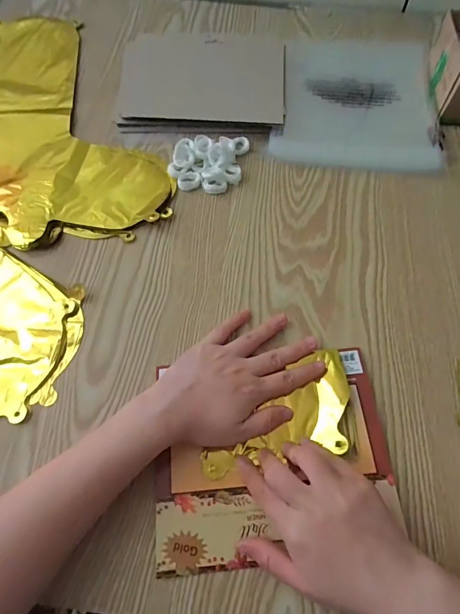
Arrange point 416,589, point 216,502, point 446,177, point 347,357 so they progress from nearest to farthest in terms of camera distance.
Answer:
point 416,589 → point 216,502 → point 347,357 → point 446,177

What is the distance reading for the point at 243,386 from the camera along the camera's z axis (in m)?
0.319

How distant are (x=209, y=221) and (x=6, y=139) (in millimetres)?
282

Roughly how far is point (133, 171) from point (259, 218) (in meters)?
0.163

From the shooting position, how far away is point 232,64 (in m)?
0.538

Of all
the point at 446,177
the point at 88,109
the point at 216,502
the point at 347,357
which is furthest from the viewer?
the point at 88,109

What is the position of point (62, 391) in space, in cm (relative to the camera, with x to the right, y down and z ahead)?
(-15.3, 7.7, 34.7)

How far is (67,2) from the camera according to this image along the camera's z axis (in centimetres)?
61.8

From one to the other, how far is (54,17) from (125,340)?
57.3 centimetres

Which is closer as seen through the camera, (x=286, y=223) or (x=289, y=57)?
(x=286, y=223)

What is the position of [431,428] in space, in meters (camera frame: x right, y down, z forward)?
(0.176, 0.106, 0.333)

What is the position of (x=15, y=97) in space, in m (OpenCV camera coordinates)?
(-0.289, -0.282, 0.514)

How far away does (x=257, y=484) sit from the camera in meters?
0.300

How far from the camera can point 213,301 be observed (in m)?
0.387

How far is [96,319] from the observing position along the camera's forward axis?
1.240 feet

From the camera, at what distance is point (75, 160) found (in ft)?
1.530

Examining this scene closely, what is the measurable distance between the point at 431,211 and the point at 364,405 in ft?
0.814

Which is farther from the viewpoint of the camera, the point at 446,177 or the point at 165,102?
the point at 165,102

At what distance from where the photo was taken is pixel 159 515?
0.299 meters

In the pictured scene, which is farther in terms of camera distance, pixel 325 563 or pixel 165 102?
pixel 165 102

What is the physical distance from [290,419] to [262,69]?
0.473 metres

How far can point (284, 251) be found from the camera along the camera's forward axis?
413mm

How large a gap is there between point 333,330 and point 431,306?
4.14 inches
